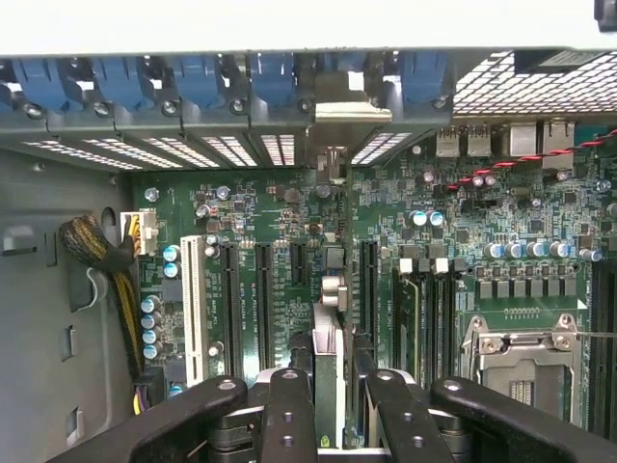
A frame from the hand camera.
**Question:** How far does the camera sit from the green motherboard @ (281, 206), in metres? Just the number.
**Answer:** 0.224

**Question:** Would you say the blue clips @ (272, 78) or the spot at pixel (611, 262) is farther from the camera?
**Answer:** spot at pixel (611, 262)

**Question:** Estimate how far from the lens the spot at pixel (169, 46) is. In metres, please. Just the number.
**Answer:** 0.072

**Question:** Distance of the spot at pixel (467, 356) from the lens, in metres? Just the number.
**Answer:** 0.229

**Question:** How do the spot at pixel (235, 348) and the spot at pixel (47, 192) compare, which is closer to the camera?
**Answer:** spot at pixel (47, 192)

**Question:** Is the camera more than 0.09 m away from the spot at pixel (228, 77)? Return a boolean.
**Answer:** True

